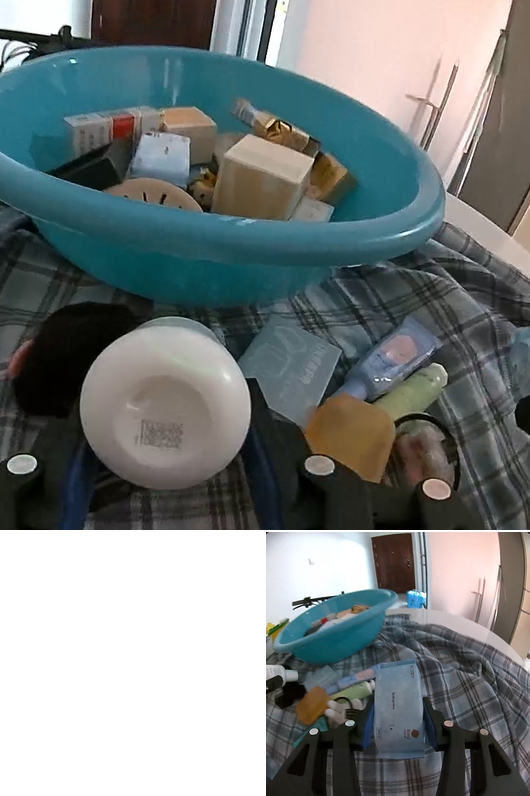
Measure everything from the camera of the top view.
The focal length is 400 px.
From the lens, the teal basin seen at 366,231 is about 6.6 inches away.
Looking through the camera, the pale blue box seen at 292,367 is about 7.9 inches away.
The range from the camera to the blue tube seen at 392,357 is 9.2 inches.
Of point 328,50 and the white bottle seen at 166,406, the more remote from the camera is point 328,50.
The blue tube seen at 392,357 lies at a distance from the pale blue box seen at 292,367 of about 2.9 inches.
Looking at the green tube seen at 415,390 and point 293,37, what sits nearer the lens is the green tube seen at 415,390.
